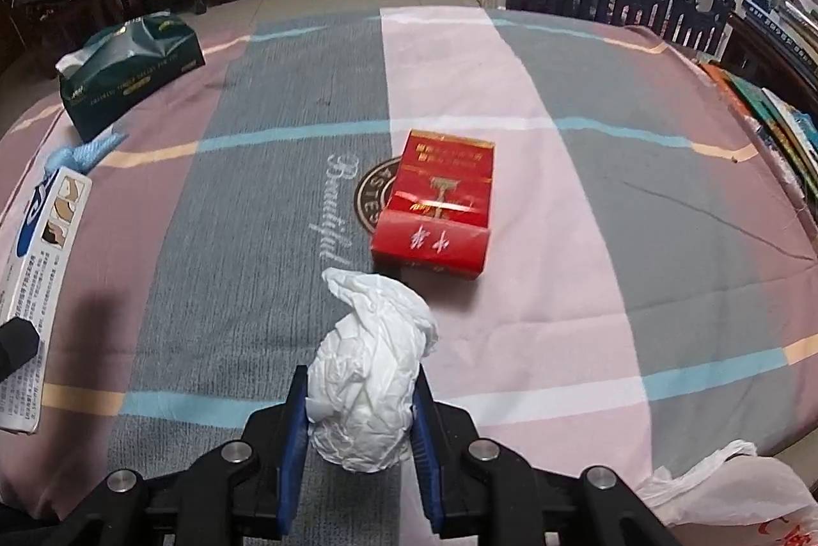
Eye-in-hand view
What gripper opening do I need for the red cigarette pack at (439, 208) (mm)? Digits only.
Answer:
57
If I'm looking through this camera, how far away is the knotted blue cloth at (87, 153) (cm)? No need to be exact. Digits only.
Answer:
29
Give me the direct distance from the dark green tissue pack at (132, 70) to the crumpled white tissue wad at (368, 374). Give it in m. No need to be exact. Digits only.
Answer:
0.39
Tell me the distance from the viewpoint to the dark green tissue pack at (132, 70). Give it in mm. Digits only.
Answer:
307
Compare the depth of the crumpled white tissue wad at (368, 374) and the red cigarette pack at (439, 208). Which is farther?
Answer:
red cigarette pack
